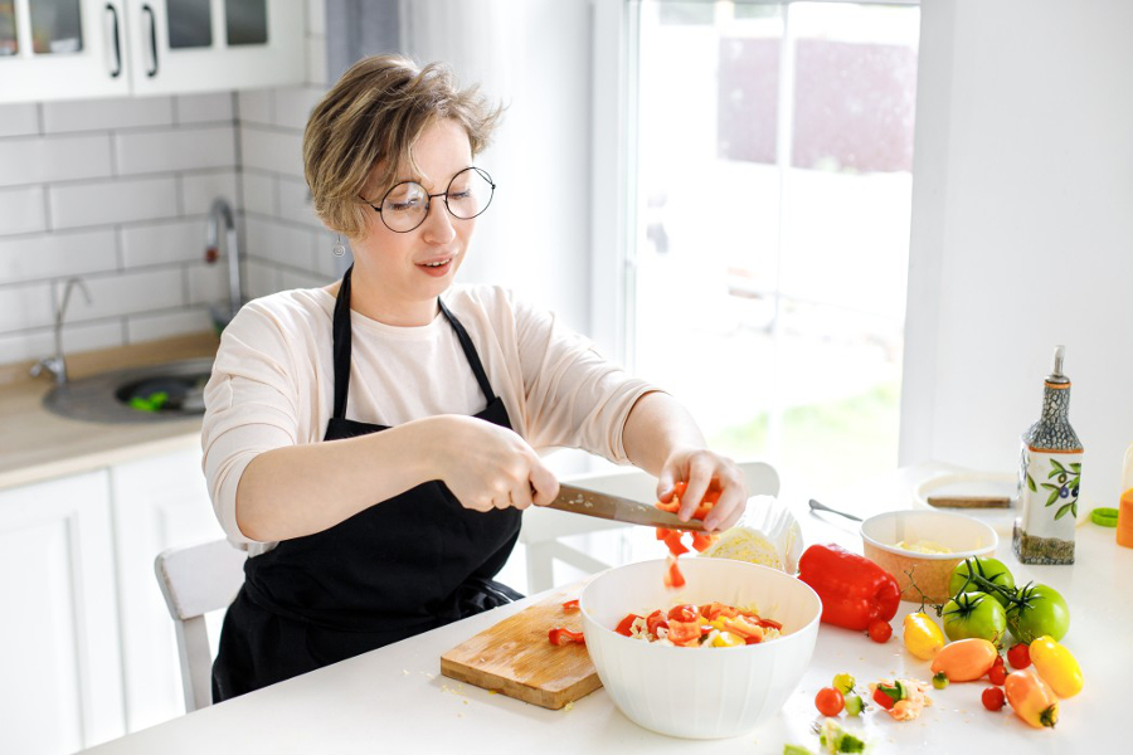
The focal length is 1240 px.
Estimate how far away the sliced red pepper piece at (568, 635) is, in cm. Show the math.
Endpoints: (547, 638), (584, 635)
Real span ≈ 4.1 cm
Span in pixels = √((584 - 547)² + (638 - 635)²) = 37 px
Distance = focal length × real span / span in pixels = 1240 × 4.1 / 37 = 137.4 cm
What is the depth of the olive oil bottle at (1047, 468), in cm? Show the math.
Endpoints: (1060, 345), (1039, 564)
Real span ≈ 27.9 cm
Span in pixels = √((1060 - 1039)² + (564 - 345)²) = 220 px
Distance = focal length × real span / span in pixels = 1240 × 27.9 / 220 = 157.3 cm
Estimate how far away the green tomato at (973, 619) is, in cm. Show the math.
Endpoints: (941, 619), (1006, 619)
Real span ≈ 7.2 cm
Span in pixels = 1006 - 941 = 65 px
Distance = focal length × real span / span in pixels = 1240 × 7.2 / 65 = 137.4 cm
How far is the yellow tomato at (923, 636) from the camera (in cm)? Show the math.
Endpoints: (922, 611), (922, 661)
Real span ≈ 5.6 cm
Span in pixels = 661 - 611 = 50 px
Distance = focal length × real span / span in pixels = 1240 × 5.6 / 50 = 138.9 cm
